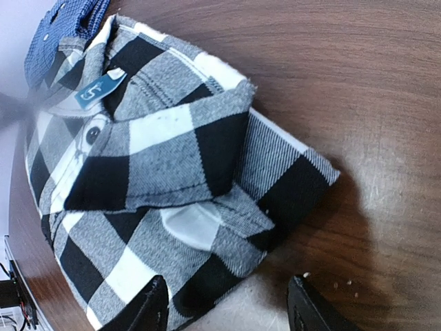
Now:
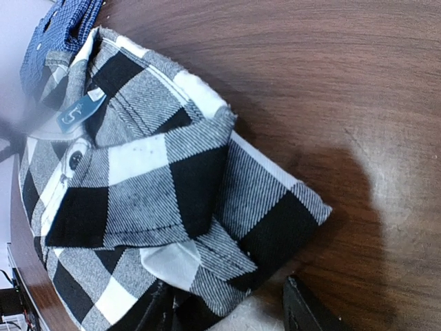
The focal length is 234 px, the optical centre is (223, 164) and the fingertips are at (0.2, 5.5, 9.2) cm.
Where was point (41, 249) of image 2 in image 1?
[50, 227]
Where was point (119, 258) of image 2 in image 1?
[136, 226]
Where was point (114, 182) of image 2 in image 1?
[136, 150]
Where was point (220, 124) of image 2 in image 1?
[242, 93]
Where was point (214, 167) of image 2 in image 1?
[237, 130]
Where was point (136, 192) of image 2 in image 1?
[160, 157]
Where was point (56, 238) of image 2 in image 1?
[76, 203]
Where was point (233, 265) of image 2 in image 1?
[253, 222]
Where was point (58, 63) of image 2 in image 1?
[73, 47]
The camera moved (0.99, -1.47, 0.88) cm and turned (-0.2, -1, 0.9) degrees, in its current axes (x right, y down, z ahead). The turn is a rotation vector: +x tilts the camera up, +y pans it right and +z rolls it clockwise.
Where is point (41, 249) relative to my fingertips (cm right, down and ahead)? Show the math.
In image 1: (50, 227)
Lens distortion: too large to triangulate
Depth by eye: about 12.9 cm
Right of the camera: about -13.6 cm
Down from the camera: about 6.3 cm
Offset = (right, down, depth) - fingertips = (-13.6, 6.3, 12.9) - (0.2, 5.5, 9.2) = (-13.8, 0.8, 3.7) cm
If I closed now, would that point be between the fingertips? no
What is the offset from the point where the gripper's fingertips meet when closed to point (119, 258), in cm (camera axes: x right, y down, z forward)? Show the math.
In image 1: (136, 226)
Lens distortion: too large to triangulate
Depth by eye: about 9.8 cm
Right of the camera: about -5.0 cm
Down from the camera: about 4.5 cm
Offset = (right, down, depth) - fingertips = (-5.0, 4.5, 9.8) - (0.2, 5.5, 9.2) = (-5.2, -1.0, 0.6) cm
If I closed now, would that point be between the fingertips? no
